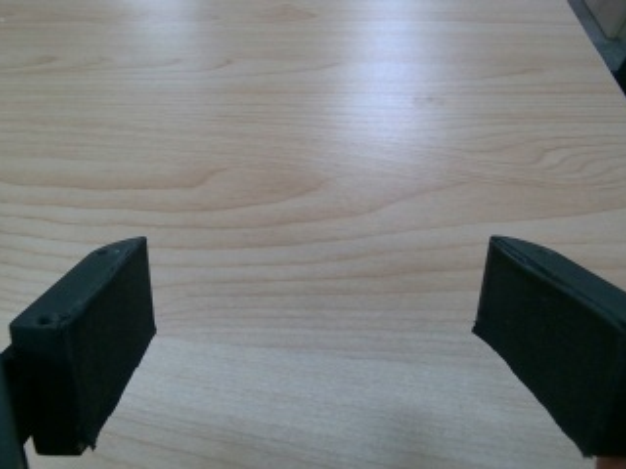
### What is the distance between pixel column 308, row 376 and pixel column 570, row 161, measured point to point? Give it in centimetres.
The distance separating pixel column 308, row 376 and pixel column 570, row 161 is roughly 15.6 cm.

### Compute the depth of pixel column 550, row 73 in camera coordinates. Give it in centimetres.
Pixel column 550, row 73 has a depth from the camera of 24.5 cm.

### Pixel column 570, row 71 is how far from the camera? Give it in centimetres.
The range from the camera to pixel column 570, row 71 is 24.6 cm.

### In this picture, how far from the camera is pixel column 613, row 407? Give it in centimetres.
The depth of pixel column 613, row 407 is 6.7 cm.

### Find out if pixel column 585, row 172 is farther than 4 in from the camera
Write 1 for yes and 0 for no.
1

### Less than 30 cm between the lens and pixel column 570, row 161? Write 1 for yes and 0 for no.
1

